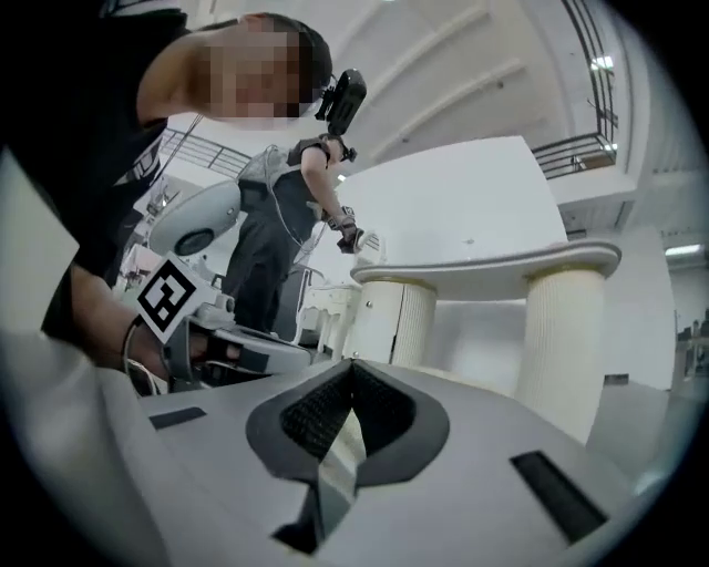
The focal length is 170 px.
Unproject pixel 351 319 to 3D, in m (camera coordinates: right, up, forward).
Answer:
(-0.025, -0.265, 1.120)

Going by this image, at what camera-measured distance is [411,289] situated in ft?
2.211

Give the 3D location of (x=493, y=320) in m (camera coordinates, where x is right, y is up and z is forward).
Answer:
(0.722, -0.209, 0.716)

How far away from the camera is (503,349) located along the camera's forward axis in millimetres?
633

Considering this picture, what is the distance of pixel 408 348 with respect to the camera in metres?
0.615

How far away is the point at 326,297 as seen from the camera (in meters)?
1.380

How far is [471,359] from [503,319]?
268 millimetres

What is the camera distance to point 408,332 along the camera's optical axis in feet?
2.068

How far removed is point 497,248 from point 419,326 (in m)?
0.691

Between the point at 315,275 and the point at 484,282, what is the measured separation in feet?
5.845

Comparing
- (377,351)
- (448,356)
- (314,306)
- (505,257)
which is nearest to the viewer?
(505,257)

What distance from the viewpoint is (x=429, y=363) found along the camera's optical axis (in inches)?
35.77

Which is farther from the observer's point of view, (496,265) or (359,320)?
(359,320)

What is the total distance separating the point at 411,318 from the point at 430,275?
7.46 inches

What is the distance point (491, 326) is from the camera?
71.6 centimetres

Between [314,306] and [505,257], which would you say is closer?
[505,257]

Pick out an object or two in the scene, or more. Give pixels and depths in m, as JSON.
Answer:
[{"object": "table", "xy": [478, 277], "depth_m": 0.498}]

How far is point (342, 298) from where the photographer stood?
118.3 centimetres
